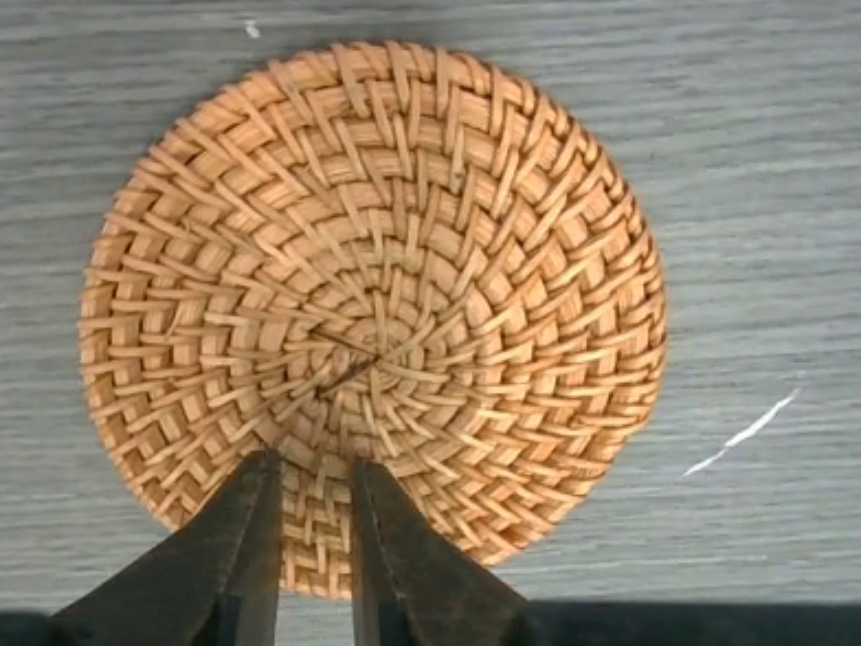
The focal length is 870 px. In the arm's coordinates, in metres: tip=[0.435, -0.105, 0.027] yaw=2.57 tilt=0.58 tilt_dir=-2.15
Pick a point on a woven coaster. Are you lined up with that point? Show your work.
Woven coaster: at (378, 255)
Spot straight below the gripper: (310, 472)
Offset right in the picture ≈ 0.010 m
Offset up in the picture ≈ 0.038 m
Picture right, in the arm's axes = (cos(yaw), sin(yaw)) = (cos(2.57), sin(2.57)) = (-0.841, 0.541)
Picture up, in the arm's axes = (-sin(yaw), cos(yaw)) = (-0.541, -0.841)
Move = offset right · picture right + offset up · picture up = 0.010 · (-0.841, 0.541) + 0.038 · (-0.541, -0.841) = (-0.029, -0.027) m
Goal = tip + move = (0.435, -0.105) + (-0.029, -0.027) = (0.406, -0.132) m
Distance to move = √((-0.029)² + (-0.027)²) = 0.040 m
Lined up (within 0.02 m)? 0.040 ≥ 0.02, so no
